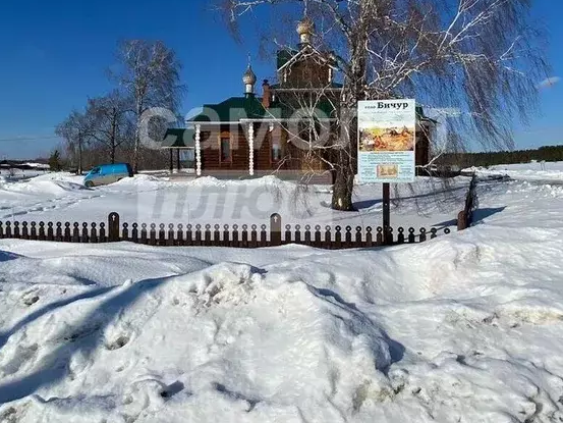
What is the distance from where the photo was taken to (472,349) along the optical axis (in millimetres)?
4299

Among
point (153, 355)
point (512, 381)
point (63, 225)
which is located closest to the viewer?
point (512, 381)

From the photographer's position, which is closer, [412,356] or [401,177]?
[412,356]

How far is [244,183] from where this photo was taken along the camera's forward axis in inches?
1020

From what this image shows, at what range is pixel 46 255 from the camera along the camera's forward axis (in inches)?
403

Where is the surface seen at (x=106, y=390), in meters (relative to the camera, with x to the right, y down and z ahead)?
(-1.39, 1.41, 4.31)

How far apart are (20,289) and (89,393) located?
220cm

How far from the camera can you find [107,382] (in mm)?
4453

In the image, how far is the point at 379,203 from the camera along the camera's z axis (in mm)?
17494

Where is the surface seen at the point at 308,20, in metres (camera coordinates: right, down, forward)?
(0.69, -4.75, 12.65)

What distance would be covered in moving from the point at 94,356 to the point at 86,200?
61.6 feet

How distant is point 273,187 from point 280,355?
19.0 meters

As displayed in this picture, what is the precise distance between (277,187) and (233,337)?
13954mm

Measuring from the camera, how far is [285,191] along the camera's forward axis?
69.4 feet

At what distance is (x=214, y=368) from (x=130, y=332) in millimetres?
1082

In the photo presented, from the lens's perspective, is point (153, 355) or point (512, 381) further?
point (153, 355)

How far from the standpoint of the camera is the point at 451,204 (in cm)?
1669

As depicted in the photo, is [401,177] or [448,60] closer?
[401,177]

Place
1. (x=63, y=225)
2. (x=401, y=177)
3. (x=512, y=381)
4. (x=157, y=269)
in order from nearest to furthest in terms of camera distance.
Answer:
(x=512, y=381) < (x=157, y=269) < (x=401, y=177) < (x=63, y=225)

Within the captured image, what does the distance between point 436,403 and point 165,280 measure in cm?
299

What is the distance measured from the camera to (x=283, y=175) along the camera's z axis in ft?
90.9

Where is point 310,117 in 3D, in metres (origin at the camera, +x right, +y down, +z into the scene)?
(0.73, -2.39, 13.07)

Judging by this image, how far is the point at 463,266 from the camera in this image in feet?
19.4
